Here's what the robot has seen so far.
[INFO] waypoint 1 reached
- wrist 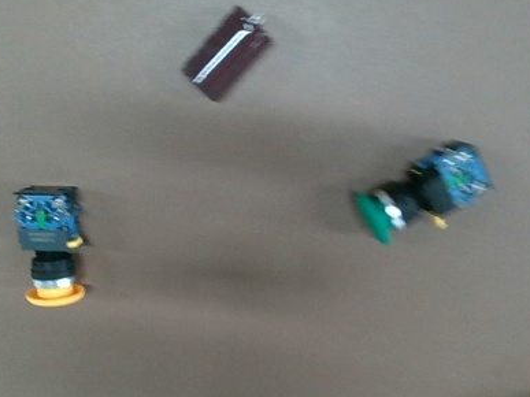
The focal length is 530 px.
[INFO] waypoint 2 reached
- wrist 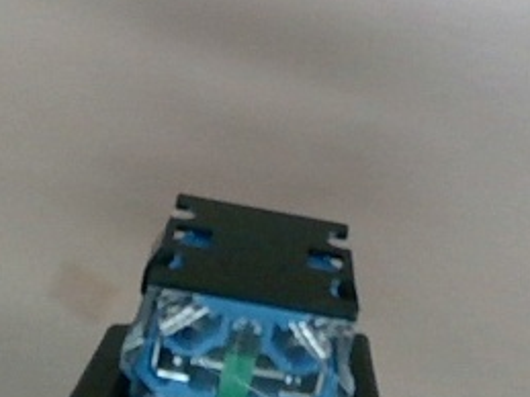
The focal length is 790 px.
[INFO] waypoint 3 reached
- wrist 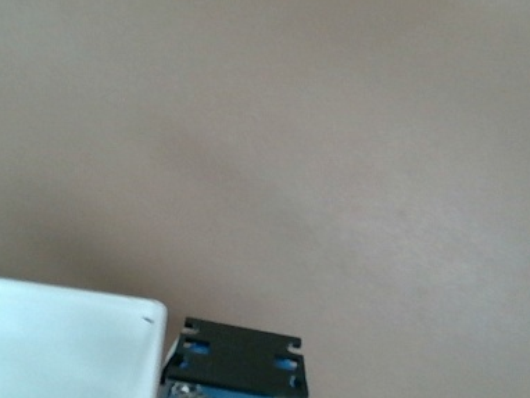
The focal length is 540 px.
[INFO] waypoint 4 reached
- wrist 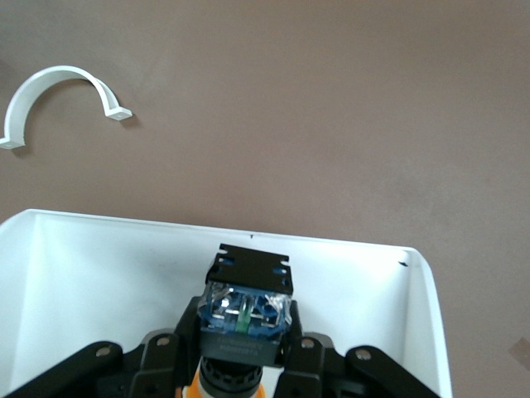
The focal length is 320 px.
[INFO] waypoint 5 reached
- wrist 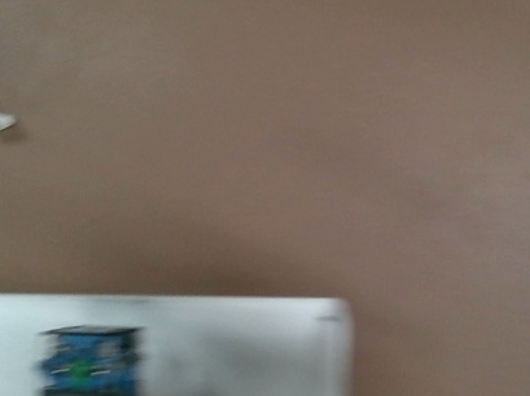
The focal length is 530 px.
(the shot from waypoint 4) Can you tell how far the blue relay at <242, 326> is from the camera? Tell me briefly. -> Estimated at 12.8 cm.
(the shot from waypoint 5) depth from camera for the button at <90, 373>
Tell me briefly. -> Looks like 22.6 cm.
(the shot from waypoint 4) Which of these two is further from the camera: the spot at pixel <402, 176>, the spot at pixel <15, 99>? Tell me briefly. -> It's the spot at pixel <15, 99>.
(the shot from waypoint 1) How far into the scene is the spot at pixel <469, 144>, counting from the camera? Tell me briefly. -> 33.9 cm from the camera.
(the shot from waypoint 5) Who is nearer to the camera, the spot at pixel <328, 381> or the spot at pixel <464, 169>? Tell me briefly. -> The spot at pixel <328, 381> is closest.
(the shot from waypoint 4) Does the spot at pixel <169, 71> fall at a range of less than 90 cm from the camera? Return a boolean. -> true
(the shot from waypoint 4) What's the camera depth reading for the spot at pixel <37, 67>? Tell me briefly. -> Estimated at 47.9 cm.
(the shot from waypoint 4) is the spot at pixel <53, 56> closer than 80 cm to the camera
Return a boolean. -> true
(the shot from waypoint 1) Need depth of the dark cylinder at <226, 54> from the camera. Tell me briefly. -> I'd say 32.0 cm.
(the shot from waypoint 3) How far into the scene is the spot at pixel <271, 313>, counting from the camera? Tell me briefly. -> 45.9 cm.
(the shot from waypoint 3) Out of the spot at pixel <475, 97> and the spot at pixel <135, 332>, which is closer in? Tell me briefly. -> The spot at pixel <135, 332>, it seems.
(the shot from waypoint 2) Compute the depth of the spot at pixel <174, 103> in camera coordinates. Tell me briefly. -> 37.2 cm.
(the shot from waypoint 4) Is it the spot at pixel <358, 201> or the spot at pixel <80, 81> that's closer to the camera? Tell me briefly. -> The spot at pixel <358, 201> sits closer.
